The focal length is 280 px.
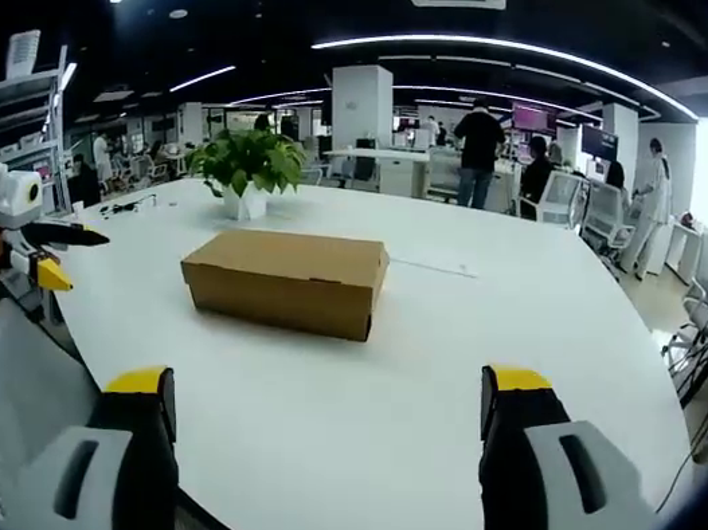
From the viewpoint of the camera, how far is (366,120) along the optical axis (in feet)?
16.48

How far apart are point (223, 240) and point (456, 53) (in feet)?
17.28

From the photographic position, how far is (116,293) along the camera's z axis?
427 mm

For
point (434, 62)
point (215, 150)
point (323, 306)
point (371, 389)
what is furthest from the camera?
point (434, 62)

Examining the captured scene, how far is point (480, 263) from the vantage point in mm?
622

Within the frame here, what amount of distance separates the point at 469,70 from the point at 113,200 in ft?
19.96

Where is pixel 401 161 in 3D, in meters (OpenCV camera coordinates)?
(0.560, -1.183, 3.089)

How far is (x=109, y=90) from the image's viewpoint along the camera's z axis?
3.35 m

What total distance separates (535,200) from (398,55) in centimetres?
393.1

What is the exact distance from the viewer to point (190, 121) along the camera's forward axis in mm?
5099

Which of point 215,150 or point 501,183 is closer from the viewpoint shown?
point 215,150

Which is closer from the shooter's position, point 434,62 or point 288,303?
point 288,303

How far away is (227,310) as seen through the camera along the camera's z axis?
1.356 ft

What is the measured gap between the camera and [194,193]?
4.054ft

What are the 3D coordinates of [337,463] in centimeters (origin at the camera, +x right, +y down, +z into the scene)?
(-1.0, 19.0, 22.1)

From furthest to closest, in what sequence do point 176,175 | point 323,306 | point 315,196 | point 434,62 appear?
1. point 176,175
2. point 434,62
3. point 315,196
4. point 323,306

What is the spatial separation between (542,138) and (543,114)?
0.62 meters

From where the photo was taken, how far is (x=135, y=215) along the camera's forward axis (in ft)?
3.04

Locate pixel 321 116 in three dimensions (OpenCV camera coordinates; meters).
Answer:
(-0.635, -3.161, 5.393)

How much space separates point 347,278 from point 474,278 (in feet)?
1.07

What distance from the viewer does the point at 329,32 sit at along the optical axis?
3.21 m

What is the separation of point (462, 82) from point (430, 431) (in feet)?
22.12

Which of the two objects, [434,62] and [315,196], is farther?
[434,62]
